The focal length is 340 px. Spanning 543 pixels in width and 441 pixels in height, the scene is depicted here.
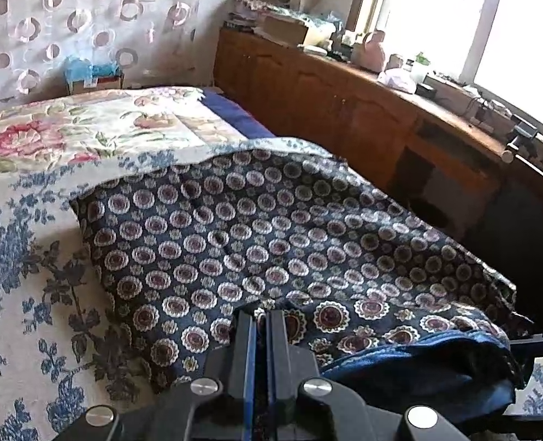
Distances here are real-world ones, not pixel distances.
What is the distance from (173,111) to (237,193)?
100.5 cm

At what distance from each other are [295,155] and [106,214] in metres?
0.181

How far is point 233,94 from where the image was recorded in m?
2.049

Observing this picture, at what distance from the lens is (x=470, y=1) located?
124.9 centimetres

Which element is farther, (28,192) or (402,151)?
(402,151)

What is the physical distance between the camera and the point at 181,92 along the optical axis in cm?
134.4

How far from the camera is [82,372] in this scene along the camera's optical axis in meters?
0.153

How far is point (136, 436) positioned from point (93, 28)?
81.90 inches

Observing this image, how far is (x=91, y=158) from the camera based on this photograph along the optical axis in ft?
2.618

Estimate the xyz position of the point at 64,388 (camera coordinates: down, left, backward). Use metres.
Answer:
(0.090, 0.113, -0.141)

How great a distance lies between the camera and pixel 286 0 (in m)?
1.957

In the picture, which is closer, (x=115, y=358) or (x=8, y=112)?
(x=115, y=358)

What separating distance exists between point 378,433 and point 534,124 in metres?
1.756

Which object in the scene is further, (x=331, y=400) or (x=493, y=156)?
(x=493, y=156)

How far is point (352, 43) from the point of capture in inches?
66.71

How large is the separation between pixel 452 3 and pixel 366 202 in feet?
5.848

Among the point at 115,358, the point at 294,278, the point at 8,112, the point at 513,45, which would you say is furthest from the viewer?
the point at 513,45

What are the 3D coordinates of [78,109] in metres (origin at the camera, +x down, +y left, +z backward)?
(-0.418, 0.698, -1.040)

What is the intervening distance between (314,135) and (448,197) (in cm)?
71.7

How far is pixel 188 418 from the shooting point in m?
0.061

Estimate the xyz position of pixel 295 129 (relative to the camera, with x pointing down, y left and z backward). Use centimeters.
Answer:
(-48.2, -12.6, -173.9)

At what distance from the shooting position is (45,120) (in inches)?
36.66

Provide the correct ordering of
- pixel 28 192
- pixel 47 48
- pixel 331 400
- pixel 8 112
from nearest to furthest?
pixel 331 400, pixel 28 192, pixel 8 112, pixel 47 48
